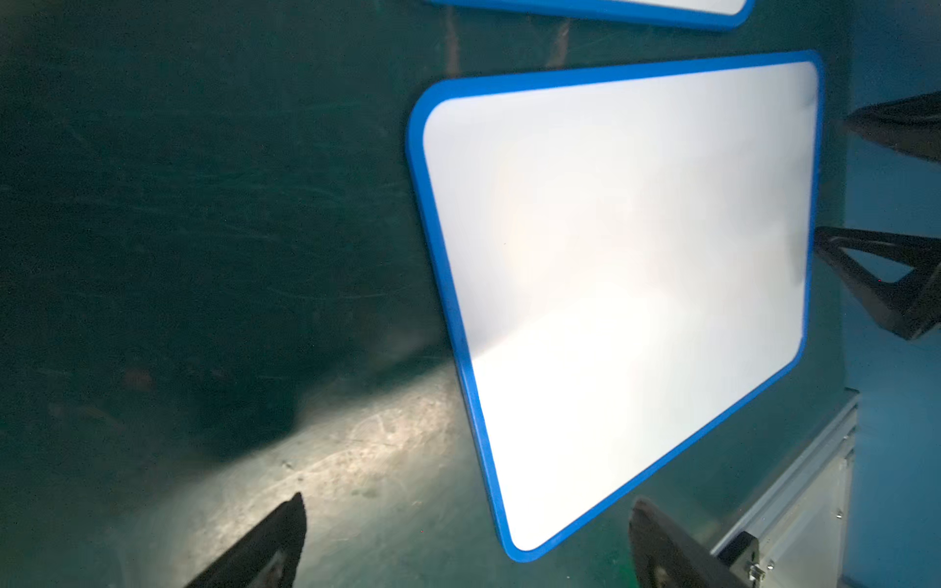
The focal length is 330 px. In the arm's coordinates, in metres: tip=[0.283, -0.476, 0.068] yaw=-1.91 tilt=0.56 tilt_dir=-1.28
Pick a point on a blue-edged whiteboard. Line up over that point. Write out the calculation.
Blue-edged whiteboard: at (615, 190)
Going straight down, the gripper lands at: (412, 422)
Error right in the image ≈ 0.107 m
Error up in the image ≈ 0.095 m
Image right, in the arm's axes = (cos(yaw), sin(yaw)) = (cos(-1.91), sin(-1.91)) = (-0.333, -0.943)
Image up, in the arm's axes = (-sin(yaw), cos(yaw)) = (0.943, -0.333)
Move = error right × image right + error up × image up = 0.107 × (-0.333, -0.943) + 0.095 × (0.943, -0.333) = (0.054, -0.133) m
New position = tip + move = (0.283, -0.476) + (0.054, -0.133) = (0.337, -0.609) m
Length of the move = √(0.054² + (-0.133)²) = 0.144 m
Lined up before moving (within 0.02 m)? 0.144 ≥ 0.02, so no
